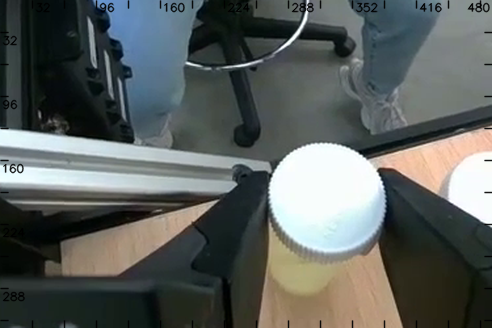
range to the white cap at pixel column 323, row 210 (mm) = 92
